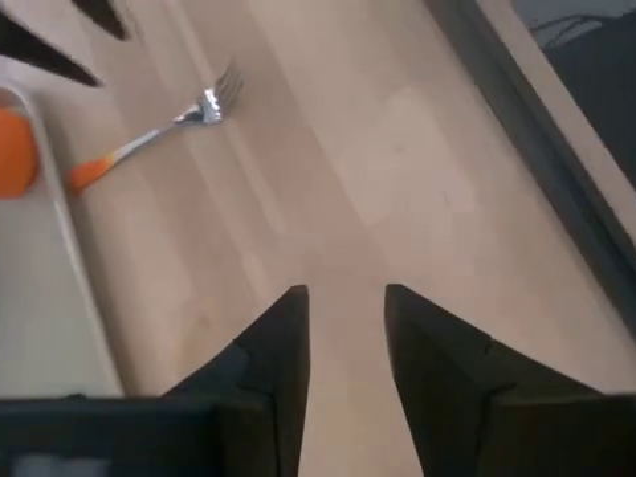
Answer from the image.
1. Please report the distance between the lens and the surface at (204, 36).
0.325 m
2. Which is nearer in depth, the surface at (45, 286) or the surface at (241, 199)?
The surface at (241, 199)
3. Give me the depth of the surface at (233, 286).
0.316 m
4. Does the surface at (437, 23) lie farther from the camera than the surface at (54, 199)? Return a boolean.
False
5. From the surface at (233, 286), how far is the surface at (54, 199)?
0.178 m
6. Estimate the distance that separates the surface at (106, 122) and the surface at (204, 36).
0.116 m
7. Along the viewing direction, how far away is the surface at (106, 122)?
0.360 m
